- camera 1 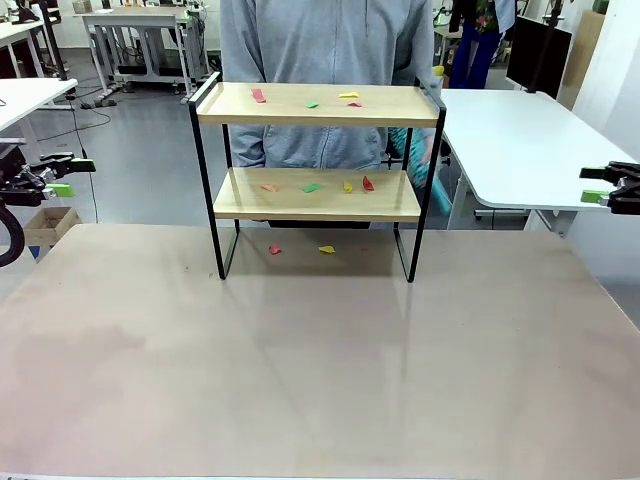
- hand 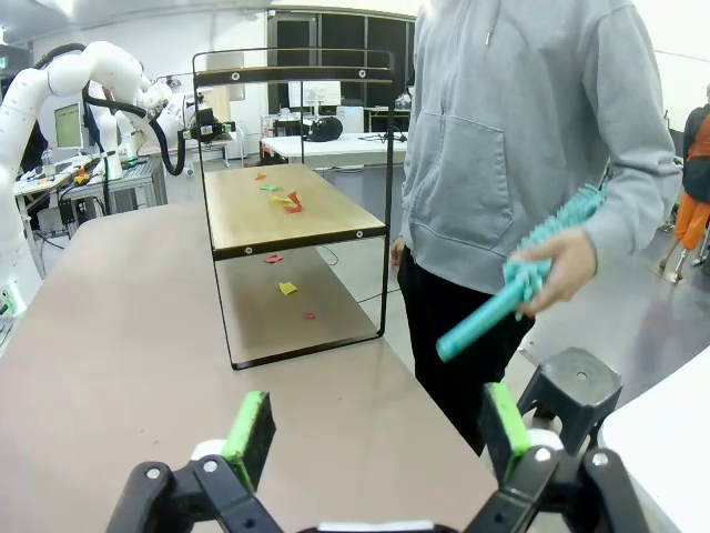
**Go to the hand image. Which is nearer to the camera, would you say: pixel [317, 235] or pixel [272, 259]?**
Pixel [317, 235]

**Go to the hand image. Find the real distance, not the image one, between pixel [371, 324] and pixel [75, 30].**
About 694.7 centimetres

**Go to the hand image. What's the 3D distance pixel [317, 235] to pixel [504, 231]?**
About 31.0 centimetres

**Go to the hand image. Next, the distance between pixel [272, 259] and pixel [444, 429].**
About 49.1 centimetres

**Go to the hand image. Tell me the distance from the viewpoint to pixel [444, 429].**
About 39.5 centimetres

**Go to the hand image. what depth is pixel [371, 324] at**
About 56.9 centimetres

